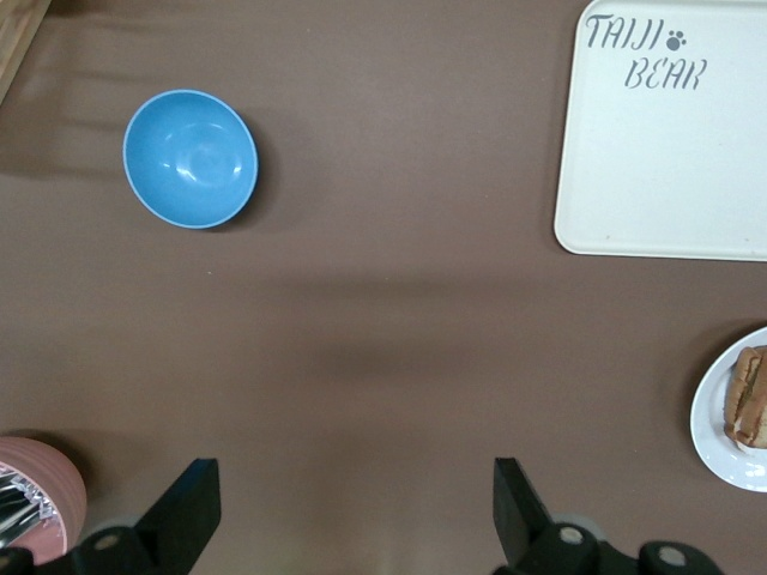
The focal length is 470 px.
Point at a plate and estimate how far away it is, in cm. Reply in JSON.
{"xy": [738, 464], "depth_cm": 57.5}
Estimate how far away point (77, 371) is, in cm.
57.7
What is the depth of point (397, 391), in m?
0.58
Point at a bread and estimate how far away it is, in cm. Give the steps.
Location: (747, 392)
Endpoints: (746, 347), (746, 445)
Size in the image = 445 − 347 = 98 px
Actual size ≈ 11.0 cm
Distance = focal length × actual size ÷ size in the image = 470 × 11.0 ÷ 98 = 52.8 cm
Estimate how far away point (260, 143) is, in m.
0.51
